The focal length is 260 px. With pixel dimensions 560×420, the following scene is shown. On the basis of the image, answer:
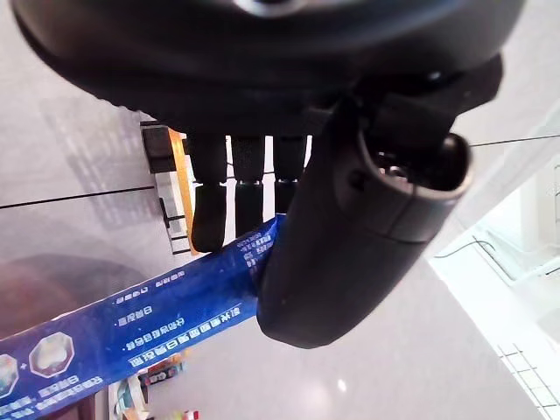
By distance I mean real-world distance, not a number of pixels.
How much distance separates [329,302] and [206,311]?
0.054 meters

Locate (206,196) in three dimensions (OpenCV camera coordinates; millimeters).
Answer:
(-36, -10, 128)

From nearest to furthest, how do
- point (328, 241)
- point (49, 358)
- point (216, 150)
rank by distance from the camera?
point (328, 241) < point (49, 358) < point (216, 150)

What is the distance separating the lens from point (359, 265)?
6.6cm

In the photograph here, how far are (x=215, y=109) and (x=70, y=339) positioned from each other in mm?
94

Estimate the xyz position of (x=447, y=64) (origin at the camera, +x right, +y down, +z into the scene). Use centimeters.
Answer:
(2.9, -2.7, 4.6)

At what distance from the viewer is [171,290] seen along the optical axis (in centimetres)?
10.6

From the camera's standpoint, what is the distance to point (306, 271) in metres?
0.074

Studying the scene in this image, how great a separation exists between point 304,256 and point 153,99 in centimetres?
5.1

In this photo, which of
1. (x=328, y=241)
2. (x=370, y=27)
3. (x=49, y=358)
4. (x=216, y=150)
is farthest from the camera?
(x=216, y=150)

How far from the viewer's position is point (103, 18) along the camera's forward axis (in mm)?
39

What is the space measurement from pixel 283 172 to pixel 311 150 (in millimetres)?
66

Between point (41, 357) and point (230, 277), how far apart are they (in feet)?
0.221

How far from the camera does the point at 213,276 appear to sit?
110 millimetres

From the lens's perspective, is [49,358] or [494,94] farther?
[49,358]

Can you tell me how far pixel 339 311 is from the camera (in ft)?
0.255

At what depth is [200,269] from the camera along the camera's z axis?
11.2 centimetres

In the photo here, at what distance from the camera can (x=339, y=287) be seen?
72 millimetres

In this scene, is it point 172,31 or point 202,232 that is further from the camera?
point 202,232

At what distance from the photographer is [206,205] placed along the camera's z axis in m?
0.127

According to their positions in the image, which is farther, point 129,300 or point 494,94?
point 129,300

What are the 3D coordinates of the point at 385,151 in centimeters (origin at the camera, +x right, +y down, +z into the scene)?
(2.3, -1.4, 5.8)

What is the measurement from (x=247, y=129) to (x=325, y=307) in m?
0.055
